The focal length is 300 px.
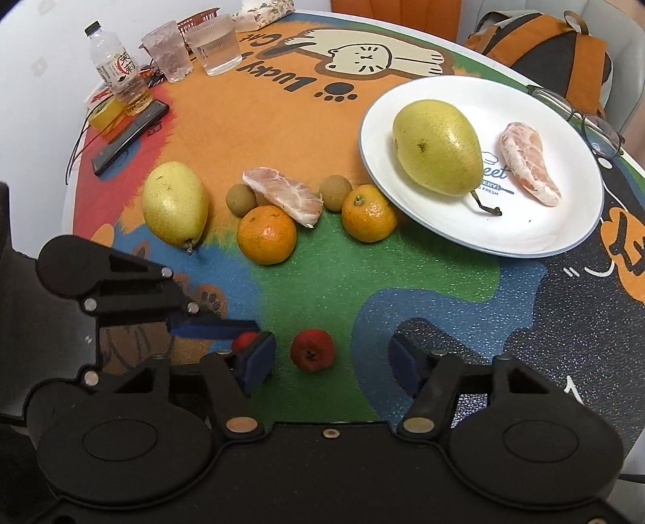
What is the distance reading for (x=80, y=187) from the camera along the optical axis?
36.9cm

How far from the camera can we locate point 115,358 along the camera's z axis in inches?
8.26

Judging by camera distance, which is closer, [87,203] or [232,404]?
[232,404]

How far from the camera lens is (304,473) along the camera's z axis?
4.2 cm

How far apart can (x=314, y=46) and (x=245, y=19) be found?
0.927 feet

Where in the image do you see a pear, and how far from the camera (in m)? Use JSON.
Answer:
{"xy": [436, 146], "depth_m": 0.177}

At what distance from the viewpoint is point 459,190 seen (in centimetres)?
18.9

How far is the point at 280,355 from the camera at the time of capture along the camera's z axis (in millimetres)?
190

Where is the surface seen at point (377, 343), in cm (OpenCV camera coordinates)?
(2.9, 4.9, 18.3)

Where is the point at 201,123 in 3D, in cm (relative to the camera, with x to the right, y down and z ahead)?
(-17.4, -19.0, 34.5)

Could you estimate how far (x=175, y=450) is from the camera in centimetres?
4.2

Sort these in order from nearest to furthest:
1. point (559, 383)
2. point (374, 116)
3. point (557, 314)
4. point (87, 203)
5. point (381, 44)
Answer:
point (559, 383) → point (557, 314) → point (374, 116) → point (87, 203) → point (381, 44)

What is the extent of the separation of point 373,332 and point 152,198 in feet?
0.646

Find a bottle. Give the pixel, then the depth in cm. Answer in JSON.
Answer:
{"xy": [119, 68], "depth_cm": 34.8}

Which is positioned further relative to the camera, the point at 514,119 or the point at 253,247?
the point at 514,119

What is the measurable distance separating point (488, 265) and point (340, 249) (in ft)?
0.353

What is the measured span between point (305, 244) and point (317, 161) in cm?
9.0

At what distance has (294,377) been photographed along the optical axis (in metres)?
0.181

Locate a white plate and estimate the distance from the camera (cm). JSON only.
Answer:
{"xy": [536, 225], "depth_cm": 18.6}

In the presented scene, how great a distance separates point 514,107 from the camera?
221mm

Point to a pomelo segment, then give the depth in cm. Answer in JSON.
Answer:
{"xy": [528, 162], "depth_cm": 19.3}

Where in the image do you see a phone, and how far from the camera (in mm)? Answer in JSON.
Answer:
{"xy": [129, 135], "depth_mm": 371}
